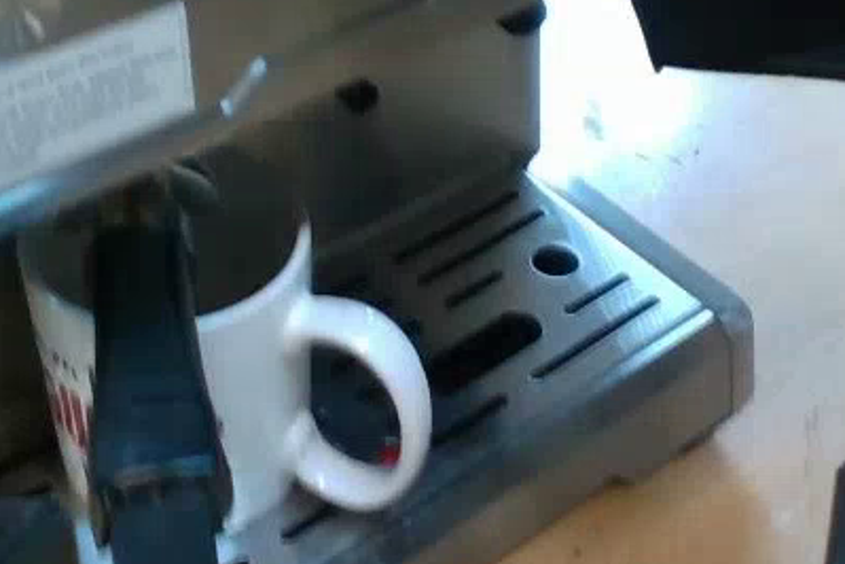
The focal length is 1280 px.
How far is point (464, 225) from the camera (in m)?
0.512
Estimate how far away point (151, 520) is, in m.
0.239
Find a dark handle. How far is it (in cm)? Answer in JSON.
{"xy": [159, 480], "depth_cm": 24.2}
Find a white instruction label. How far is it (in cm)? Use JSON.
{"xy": [9, 124], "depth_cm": 23.1}
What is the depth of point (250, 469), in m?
0.387
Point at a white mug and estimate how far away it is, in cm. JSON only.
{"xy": [259, 336], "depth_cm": 34.9}
